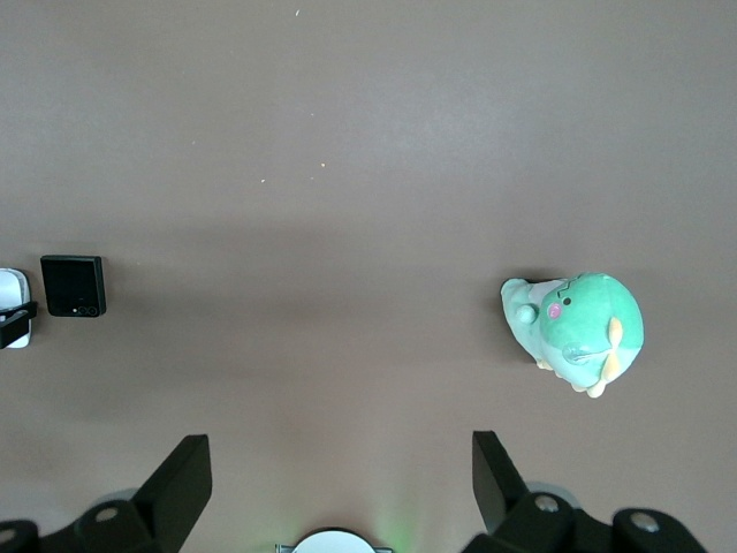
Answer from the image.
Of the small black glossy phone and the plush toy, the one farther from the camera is the small black glossy phone.
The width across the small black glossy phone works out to 75 mm.
